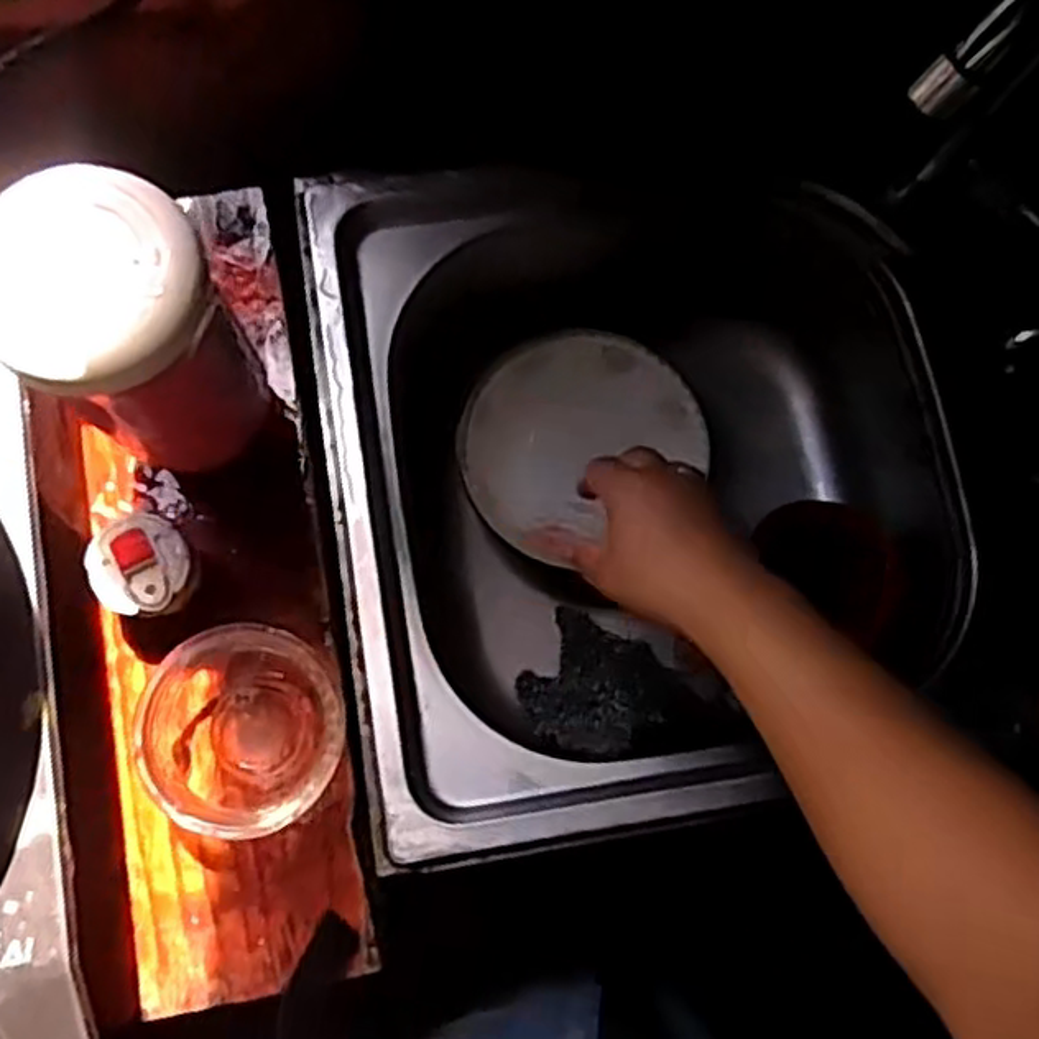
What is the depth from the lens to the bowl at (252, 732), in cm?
47.1
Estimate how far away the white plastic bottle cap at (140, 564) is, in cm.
46.8
